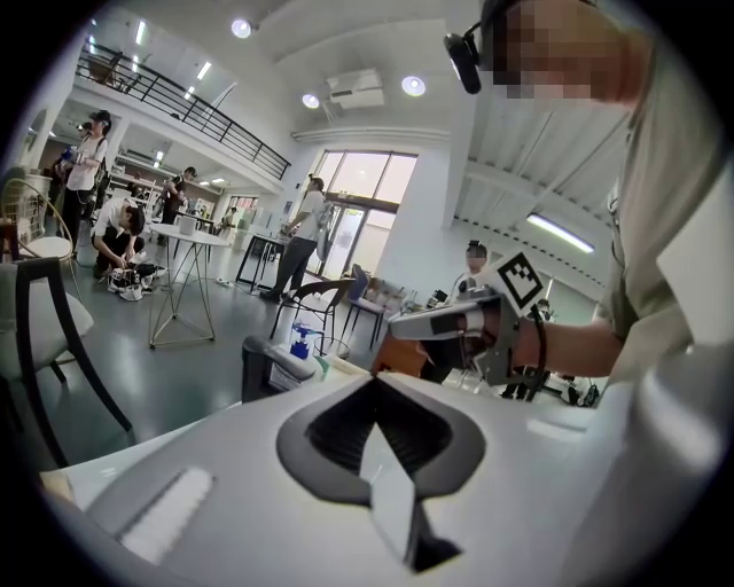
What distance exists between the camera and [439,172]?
370.1cm

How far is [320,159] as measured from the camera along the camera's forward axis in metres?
4.979

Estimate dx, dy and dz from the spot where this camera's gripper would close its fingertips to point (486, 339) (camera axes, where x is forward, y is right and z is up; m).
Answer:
(0.064, 0.128, -0.005)

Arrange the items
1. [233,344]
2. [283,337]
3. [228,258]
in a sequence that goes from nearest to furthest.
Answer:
[233,344], [283,337], [228,258]

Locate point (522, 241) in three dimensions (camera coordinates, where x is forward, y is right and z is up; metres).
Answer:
(3.090, 3.454, 1.104)

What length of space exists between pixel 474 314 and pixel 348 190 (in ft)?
18.170

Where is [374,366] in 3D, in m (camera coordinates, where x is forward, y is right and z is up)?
(1.478, 0.042, -0.688)

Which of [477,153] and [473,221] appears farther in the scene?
[473,221]

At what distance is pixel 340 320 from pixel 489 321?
225.2 centimetres

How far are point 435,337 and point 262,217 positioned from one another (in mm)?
6360

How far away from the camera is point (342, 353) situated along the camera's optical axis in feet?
3.567

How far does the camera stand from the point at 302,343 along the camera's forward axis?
0.250 m

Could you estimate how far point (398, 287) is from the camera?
3.942 metres

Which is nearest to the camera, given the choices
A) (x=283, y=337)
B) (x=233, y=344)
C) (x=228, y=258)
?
(x=233, y=344)

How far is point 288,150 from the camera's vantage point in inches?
186.08

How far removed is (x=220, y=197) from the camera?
4.268 metres

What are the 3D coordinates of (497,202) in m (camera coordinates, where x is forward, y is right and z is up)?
(2.315, 2.120, 1.463)

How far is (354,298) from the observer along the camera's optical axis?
6.206 feet

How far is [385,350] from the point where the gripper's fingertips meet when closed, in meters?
1.415

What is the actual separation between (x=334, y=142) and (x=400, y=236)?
13.695 feet

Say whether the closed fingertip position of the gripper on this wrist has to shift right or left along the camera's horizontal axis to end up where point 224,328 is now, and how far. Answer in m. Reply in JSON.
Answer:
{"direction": "left", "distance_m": 1.137}

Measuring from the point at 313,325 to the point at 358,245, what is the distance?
315.9cm

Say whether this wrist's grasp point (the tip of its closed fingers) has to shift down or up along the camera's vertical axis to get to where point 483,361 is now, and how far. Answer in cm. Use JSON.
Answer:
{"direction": "down", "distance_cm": 3.0}

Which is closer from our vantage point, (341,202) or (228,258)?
(228,258)

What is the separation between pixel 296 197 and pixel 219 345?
5352 millimetres

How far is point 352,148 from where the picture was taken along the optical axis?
469.5cm
